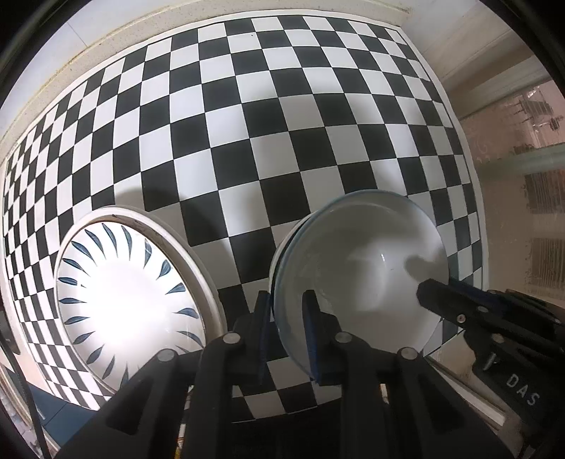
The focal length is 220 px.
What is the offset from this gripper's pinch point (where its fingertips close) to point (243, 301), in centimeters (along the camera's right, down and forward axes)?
(-3.9, 2.7, 7.2)

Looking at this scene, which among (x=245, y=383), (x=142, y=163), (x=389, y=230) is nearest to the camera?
(x=245, y=383)

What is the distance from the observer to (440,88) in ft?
0.741

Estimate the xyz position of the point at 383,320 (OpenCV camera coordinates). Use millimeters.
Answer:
(77, 63, 145)

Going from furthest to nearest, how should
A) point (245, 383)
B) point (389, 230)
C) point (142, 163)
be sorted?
point (142, 163)
point (389, 230)
point (245, 383)

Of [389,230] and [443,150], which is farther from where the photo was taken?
[443,150]

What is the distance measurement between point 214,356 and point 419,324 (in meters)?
0.135

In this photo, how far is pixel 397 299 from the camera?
0.143 m

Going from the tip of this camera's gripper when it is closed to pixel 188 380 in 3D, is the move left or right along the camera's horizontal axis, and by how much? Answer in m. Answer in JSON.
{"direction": "left", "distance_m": 0.033}

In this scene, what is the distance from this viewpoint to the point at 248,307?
8.01 inches

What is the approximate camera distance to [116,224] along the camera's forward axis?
0.487 feet

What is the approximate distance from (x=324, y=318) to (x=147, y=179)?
0.701 ft

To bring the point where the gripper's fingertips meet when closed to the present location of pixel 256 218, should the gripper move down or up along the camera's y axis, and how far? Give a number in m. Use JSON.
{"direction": "up", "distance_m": 0.053}

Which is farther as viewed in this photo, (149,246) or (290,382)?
(290,382)

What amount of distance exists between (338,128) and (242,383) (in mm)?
236

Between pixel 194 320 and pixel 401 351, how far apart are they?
0.161 m

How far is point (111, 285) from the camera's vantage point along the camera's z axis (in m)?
0.172

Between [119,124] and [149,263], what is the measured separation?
0.603 feet

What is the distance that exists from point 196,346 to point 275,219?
5.54 inches

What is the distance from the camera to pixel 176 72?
18.7 cm

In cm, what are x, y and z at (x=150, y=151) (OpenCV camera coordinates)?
(-14.3, -9.3, 18.9)

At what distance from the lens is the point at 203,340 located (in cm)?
16.1

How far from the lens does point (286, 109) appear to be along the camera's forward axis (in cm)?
20.3

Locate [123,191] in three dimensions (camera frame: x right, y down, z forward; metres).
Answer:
(-0.175, -0.051, 0.186)

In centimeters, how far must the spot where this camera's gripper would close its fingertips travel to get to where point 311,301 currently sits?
3.3

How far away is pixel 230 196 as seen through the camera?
0.655 feet

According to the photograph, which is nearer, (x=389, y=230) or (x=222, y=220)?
(x=389, y=230)
